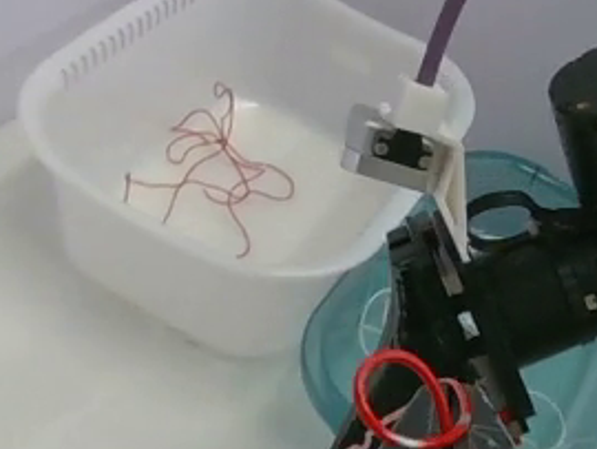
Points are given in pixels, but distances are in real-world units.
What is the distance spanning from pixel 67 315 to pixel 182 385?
0.361 feet

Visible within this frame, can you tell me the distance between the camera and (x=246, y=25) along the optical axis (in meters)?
0.881

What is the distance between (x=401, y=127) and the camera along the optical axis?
0.361m

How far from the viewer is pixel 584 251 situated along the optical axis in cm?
36.6

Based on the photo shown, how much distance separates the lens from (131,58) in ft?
2.629

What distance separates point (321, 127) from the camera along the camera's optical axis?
92.4 cm

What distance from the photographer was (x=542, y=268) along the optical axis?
369 mm

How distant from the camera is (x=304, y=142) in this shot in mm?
917

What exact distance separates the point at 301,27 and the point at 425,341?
0.557 metres

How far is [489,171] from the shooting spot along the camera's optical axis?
2.739 ft

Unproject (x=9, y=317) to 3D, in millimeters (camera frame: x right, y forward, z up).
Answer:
(-221, 723, -74)

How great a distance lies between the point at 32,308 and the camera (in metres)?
0.733

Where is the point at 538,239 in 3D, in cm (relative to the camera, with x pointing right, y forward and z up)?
(10.6, 37.5, -0.6)

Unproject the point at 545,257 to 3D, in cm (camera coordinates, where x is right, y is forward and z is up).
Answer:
(10.8, 37.0, -1.4)

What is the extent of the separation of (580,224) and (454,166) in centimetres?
6.2

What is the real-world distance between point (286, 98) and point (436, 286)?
57.5 cm

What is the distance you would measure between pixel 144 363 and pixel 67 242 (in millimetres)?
116

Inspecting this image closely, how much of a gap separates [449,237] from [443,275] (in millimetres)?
17

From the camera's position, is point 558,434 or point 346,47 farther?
point 346,47
